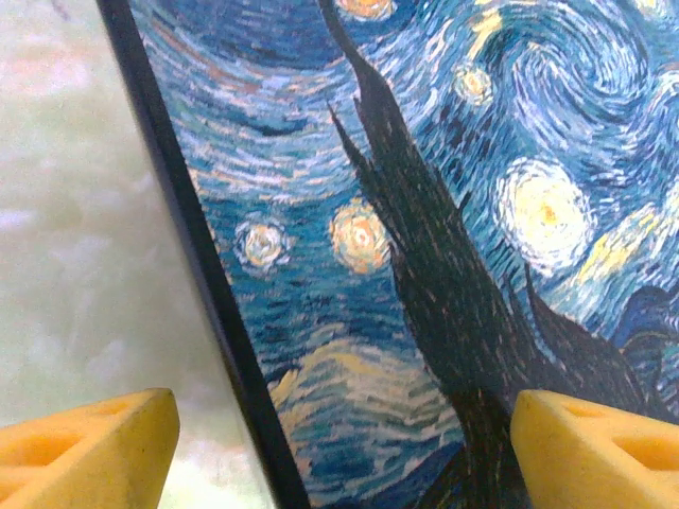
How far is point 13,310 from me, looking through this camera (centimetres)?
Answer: about 13.7 cm
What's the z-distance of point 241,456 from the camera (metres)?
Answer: about 0.151 m
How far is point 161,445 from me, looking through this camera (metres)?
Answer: about 0.090 m
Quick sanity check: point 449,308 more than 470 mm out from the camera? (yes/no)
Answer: no
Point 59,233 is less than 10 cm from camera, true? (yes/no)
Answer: no
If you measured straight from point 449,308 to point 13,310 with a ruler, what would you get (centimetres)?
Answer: about 16.8 cm
